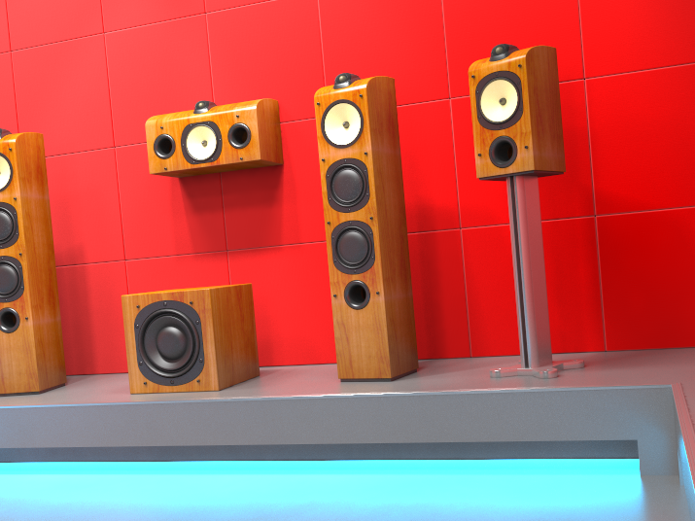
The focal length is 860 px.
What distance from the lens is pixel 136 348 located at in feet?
10.1

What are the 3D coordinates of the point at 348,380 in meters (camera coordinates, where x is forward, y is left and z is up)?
(2.95, 0.00, -0.41)

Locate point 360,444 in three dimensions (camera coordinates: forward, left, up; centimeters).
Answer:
(285, -4, -61)

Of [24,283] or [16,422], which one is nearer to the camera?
[16,422]

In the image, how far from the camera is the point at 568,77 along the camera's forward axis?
10.4 ft

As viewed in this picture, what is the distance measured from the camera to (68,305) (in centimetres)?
391

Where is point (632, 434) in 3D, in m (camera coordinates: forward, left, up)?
(2.39, -0.79, -0.48)

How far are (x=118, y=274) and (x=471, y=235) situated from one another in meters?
1.59

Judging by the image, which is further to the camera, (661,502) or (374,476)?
(374,476)

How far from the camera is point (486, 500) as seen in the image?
227 centimetres

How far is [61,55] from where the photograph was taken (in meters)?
3.88

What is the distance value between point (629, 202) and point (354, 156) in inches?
40.6

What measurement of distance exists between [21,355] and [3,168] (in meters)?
0.73

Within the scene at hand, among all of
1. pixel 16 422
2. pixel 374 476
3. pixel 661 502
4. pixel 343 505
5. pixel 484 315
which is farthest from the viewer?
pixel 484 315

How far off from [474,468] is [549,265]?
36.8 inches

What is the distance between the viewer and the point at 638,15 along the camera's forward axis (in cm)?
310

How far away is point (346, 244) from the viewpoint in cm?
291

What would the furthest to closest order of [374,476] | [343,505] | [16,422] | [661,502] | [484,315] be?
[484,315], [16,422], [374,476], [343,505], [661,502]

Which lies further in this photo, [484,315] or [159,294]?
[484,315]

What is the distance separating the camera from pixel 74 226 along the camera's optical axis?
3.88 m

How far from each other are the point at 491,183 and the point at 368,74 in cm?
65

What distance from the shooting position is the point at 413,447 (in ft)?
9.18

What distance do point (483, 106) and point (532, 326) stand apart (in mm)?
716
